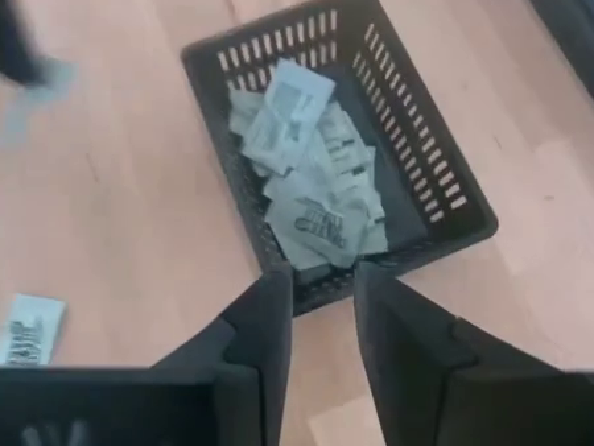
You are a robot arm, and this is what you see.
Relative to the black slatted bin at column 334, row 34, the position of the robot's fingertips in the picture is lower.
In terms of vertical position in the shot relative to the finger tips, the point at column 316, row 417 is further down.
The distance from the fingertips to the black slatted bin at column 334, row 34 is 7.9 in.
